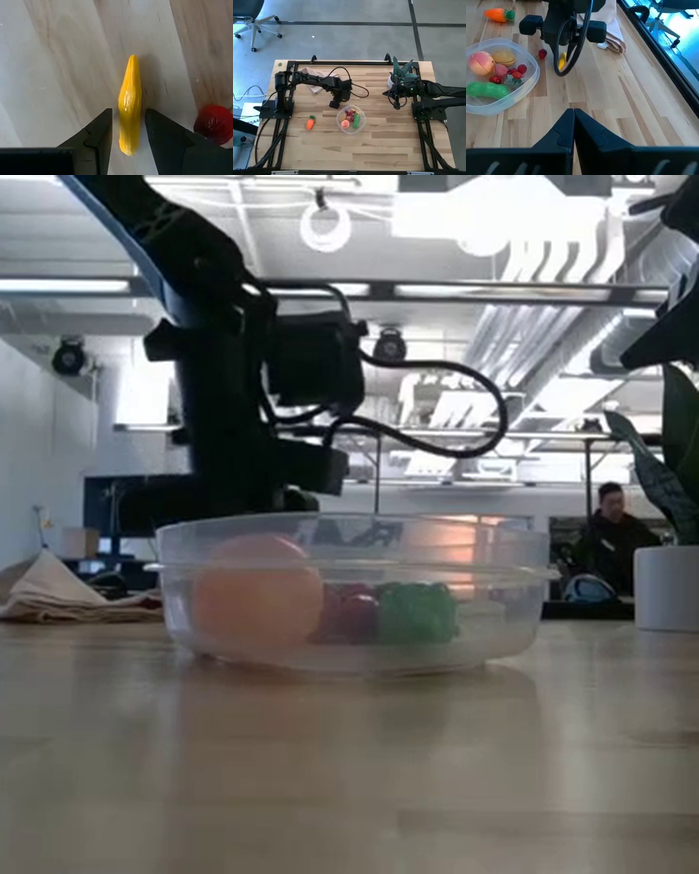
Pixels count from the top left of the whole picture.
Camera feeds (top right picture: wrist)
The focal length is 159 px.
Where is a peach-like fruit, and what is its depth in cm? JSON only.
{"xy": [480, 62], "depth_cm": 31.5}
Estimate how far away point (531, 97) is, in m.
0.332
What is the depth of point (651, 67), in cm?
41.5
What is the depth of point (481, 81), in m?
0.341
